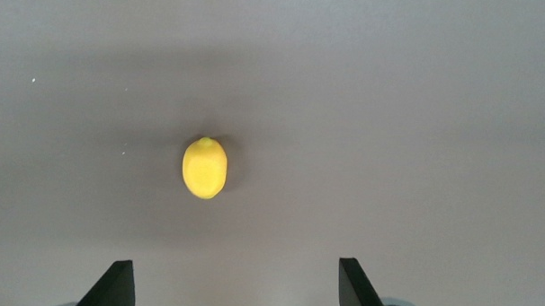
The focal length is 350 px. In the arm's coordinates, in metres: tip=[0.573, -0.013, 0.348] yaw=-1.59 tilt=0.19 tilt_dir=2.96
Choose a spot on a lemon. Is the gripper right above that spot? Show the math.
Lemon: at (204, 157)
Going straight down, the gripper lands at: (256, 108)
Offset right in the image ≈ -0.070 m
Offset up in the image ≈ -0.058 m
Image right, in the arm's axes = (cos(yaw), sin(yaw)) = (cos(-1.59), sin(-1.59)) = (-0.019, -1.000)
Image up, in the arm's axes = (-sin(yaw), cos(yaw)) = (1.000, -0.019)
Move = offset right × image right + offset up × image up = -0.070 × (-0.019, -1.000) + (-0.058) × (1.000, -0.019) = (-0.057, 0.071) m
New position = tip + move = (0.573, -0.013) + (-0.057, 0.071) = (0.516, 0.058) m
Length of the move = √((-0.057)² + 0.071²) = 0.091 m
Lined up (within 0.02 m)? 0.091 ≥ 0.02, so no
